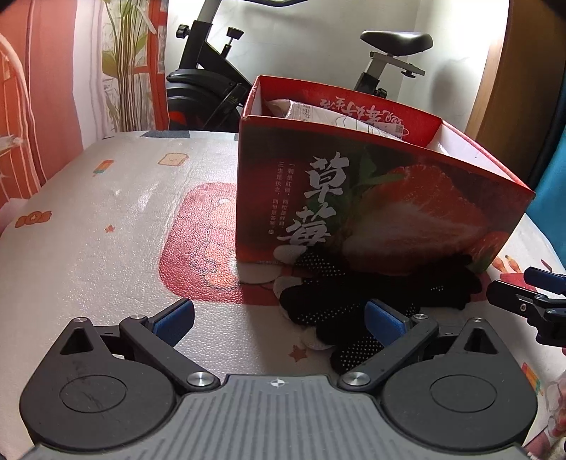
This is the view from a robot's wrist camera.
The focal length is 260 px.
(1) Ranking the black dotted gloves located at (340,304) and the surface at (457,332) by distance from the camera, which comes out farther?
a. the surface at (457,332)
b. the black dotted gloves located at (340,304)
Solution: b.
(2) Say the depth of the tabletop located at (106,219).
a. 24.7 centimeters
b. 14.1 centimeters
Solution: a.
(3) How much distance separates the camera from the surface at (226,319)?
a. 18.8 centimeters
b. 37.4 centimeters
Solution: a.
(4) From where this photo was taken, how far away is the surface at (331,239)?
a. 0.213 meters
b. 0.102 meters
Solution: a.
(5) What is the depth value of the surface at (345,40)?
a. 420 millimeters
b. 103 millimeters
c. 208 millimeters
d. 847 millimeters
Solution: d.
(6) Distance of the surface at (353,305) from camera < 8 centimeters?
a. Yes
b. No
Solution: b.
